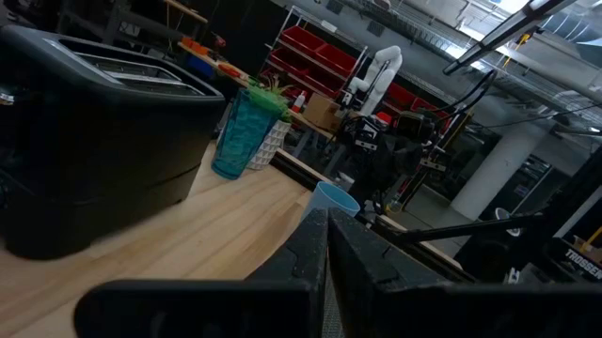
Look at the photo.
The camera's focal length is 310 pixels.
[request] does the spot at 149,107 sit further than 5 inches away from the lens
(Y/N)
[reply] Y.
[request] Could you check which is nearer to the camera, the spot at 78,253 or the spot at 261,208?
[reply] spot at 78,253
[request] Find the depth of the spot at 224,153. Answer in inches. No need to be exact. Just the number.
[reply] 22
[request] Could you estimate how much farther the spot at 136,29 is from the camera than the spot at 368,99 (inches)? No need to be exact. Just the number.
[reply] 26
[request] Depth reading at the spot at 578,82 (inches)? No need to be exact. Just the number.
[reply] 144
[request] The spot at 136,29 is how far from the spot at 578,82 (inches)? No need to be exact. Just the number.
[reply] 203
